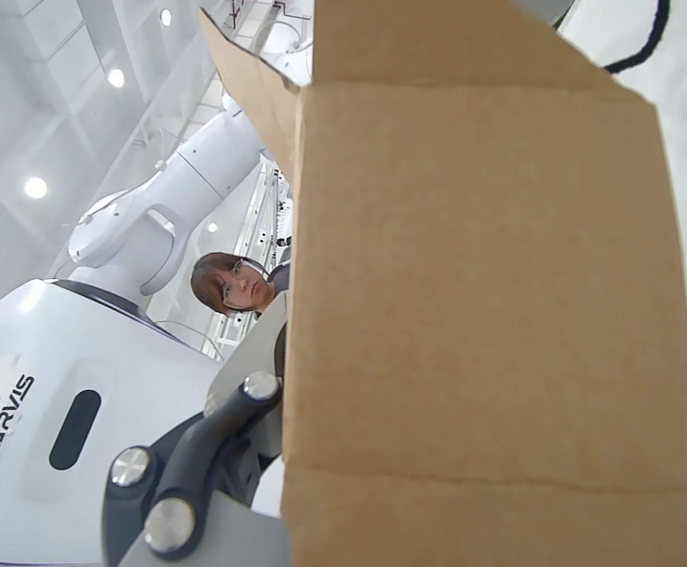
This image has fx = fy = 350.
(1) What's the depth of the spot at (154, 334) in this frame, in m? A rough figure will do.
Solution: Looks like 0.37 m.
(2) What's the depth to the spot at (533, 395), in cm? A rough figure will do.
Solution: Depth: 6 cm.
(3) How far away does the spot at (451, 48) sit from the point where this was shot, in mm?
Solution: About 64 mm.
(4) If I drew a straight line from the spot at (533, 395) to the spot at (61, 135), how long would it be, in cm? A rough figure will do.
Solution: Around 508 cm, point to point.
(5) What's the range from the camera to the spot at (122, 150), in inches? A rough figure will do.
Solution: That's 163 in.
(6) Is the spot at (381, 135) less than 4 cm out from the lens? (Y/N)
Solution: N.
